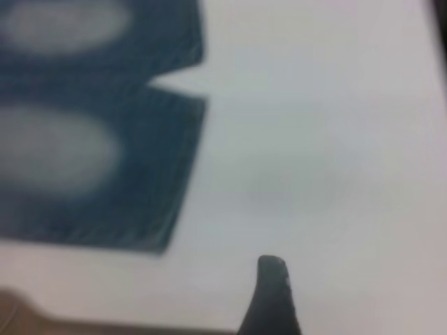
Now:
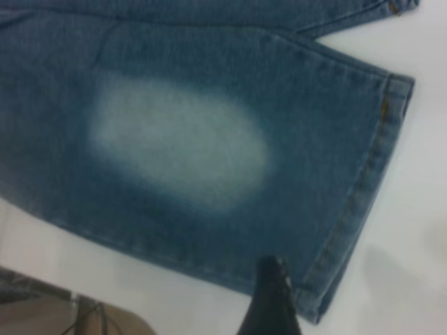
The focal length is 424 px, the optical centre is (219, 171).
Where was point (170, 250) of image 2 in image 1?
[45, 226]
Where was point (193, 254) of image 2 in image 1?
[65, 226]
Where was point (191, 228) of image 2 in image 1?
[63, 207]
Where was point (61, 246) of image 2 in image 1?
out of view
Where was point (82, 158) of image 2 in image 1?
out of view
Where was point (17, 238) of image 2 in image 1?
out of view
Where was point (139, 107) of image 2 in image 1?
[17, 123]
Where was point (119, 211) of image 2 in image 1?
out of view
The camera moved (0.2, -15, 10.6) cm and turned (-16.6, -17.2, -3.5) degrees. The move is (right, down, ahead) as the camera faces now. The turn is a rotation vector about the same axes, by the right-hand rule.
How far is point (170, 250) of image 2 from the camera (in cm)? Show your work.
Same point in image 1: (45, 226)
Lens distortion: small
Without the rotation = (45, 226) rotated by (16.6, 17.2, 3.5) degrees = (182, 96)
Parallax in y = 96 - 250 = -154 px
Pixels from centre = 96 - 171 = -75 px
Depth = (focal length * move down - pixels from centre * move ahead) / parallax = (424 * (-15) - (-75) * 10.6) / (-154) = (-6360 - (-795)) / (-154) = -5565 / (-154) = 36.1 cm
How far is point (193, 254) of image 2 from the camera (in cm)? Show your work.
Same point in image 1: (65, 226)
Lens distortion: small
Without the rotation = (65, 226) rotated by (16.6, 17.2, 3.5) degrees = (200, 97)
Parallax in y = 97 - 254 = -157 px
Pixels from centre = 97 - 171 = -74 px
Depth = (focal length * move down - pixels from centre * move ahead) / parallax = (424 * (-15) - (-74) * 10.6) / (-157) = (-6360 - (-784.4)) / (-157) = -5575.6 / (-157) = 35.5 cm
